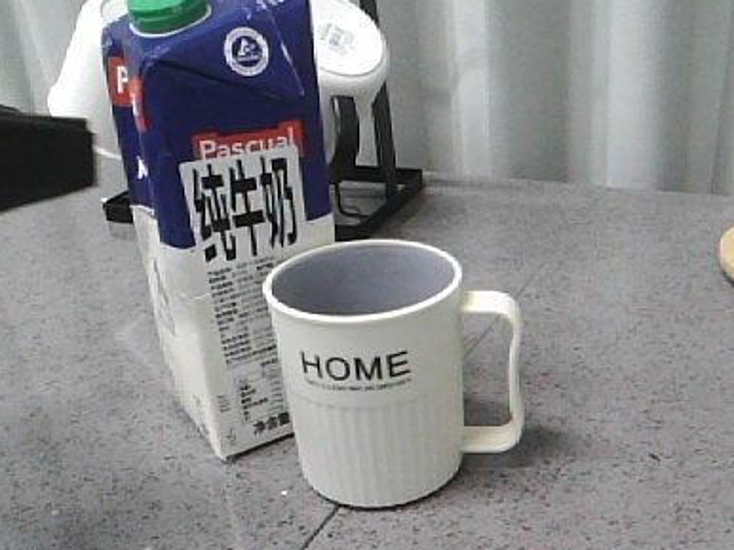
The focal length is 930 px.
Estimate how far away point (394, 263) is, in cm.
42.2
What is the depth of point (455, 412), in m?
0.413
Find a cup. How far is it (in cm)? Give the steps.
Position in the image: (400, 446)
Edge pixels: (378, 240), (431, 492)
Apparent size = √((431 − 378)² + (492 − 240)²) = 258 px
Actual size ≈ 11.5 cm
Distance = focal length × actual size / apparent size = 930 × 11.5 / 258 = 41.5 cm
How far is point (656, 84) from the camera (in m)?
0.734
